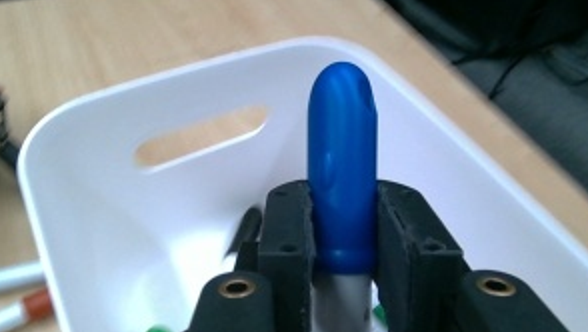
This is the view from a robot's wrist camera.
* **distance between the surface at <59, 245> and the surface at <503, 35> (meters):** 1.743
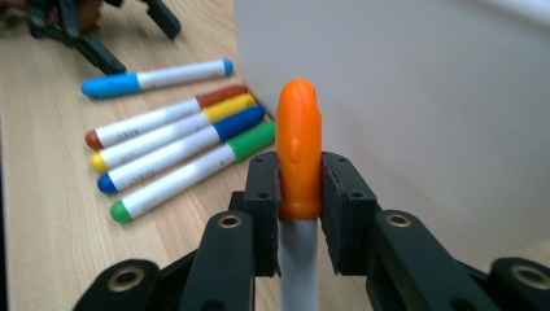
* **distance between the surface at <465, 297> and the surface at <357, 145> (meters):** 0.118
